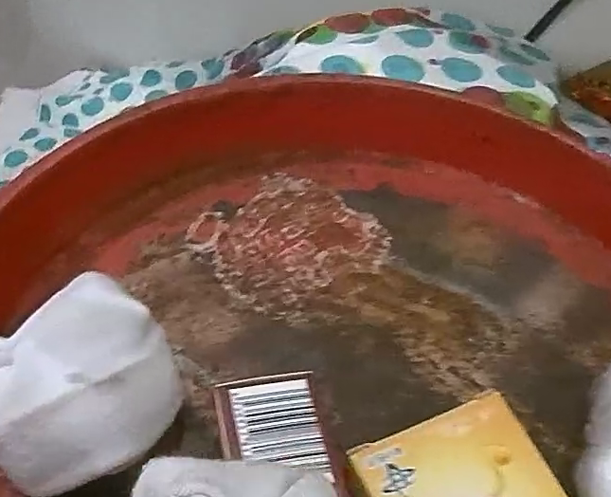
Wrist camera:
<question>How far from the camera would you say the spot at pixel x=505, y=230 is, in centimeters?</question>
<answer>26 cm</answer>
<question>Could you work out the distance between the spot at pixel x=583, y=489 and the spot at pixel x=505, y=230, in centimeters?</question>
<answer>13 cm</answer>
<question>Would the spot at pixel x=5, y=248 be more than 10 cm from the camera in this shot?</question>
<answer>yes</answer>
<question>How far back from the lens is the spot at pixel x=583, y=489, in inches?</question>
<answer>6 in</answer>
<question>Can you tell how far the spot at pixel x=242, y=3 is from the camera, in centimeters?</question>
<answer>51 cm</answer>
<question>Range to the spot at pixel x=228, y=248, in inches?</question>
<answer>9 in</answer>
